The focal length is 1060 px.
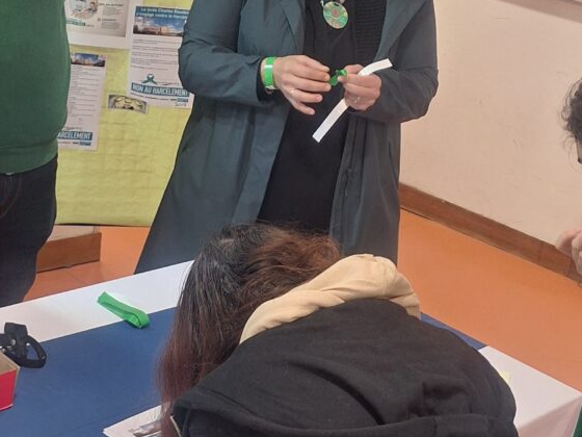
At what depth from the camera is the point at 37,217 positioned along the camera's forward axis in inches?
95.6

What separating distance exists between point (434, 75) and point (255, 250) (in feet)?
4.38

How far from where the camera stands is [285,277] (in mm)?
1504

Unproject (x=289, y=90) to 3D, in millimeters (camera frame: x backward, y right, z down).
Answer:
(-2444, -4, -295)

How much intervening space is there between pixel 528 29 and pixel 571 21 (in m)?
0.21

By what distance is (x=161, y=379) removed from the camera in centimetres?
156

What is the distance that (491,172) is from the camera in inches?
198

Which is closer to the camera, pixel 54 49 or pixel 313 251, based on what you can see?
pixel 313 251

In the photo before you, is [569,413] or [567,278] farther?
[567,278]

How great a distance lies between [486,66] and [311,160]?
2494 millimetres

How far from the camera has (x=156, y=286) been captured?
236 centimetres

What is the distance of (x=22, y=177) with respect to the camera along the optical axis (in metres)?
2.35

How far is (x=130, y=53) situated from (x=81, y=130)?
30 centimetres

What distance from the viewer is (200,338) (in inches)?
59.6

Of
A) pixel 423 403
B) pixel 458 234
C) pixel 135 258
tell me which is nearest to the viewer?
pixel 423 403

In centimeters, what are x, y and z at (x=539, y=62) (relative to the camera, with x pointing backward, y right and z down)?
(-474, 110, -69)

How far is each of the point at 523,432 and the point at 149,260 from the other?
1.14 metres

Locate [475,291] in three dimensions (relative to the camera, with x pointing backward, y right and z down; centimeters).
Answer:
(-453, 78, 31)

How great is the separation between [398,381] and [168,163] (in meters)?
2.40

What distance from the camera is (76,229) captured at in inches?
160

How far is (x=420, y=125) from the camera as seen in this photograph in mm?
5249

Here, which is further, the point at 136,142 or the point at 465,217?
the point at 465,217

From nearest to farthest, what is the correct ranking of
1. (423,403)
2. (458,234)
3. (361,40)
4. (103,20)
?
(423,403), (361,40), (103,20), (458,234)
